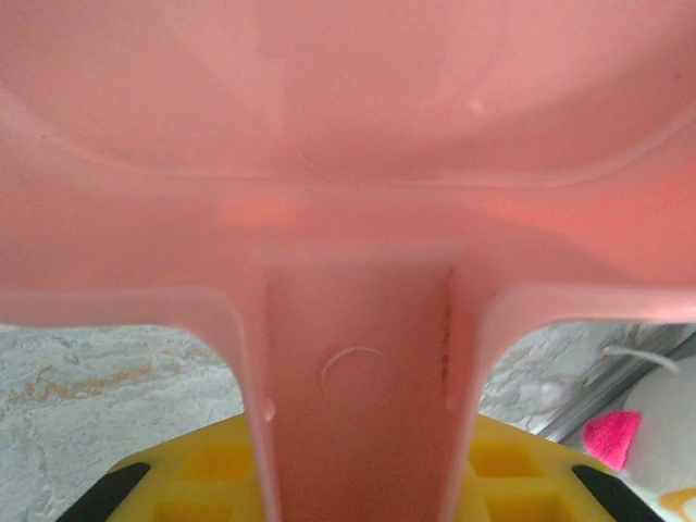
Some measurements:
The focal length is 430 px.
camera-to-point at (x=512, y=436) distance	7.1 cm.
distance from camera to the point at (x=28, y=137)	6.5 cm.
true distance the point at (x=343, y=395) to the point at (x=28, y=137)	6.1 cm.
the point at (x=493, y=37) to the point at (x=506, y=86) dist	0.8 cm.
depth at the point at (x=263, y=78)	6.8 cm.
